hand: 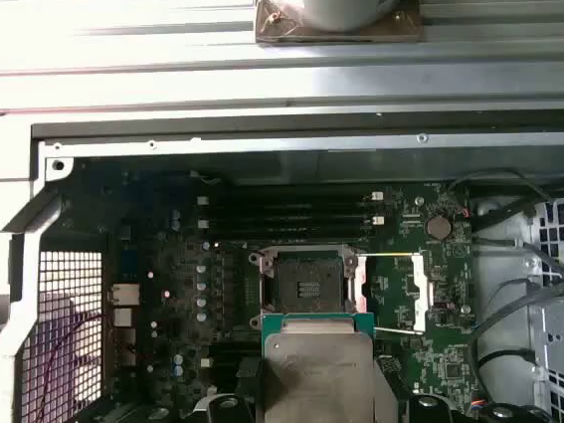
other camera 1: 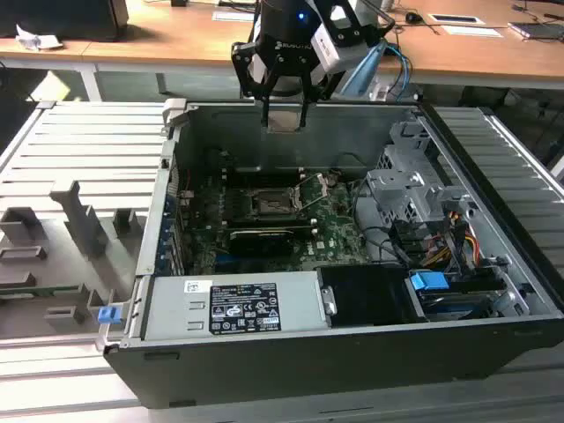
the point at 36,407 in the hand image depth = 23.0 cm
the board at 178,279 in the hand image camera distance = 34.7 cm
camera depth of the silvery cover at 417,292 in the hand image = 33.5 cm
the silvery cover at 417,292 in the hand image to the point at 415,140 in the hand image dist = 18.0 cm
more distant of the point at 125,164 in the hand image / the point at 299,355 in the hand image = the point at 125,164 in the hand image
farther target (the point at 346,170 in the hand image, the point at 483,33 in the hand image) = the point at 483,33 in the hand image
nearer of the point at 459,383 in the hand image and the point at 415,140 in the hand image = the point at 415,140 in the hand image
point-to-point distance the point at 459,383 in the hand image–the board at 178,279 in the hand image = 25.7 cm
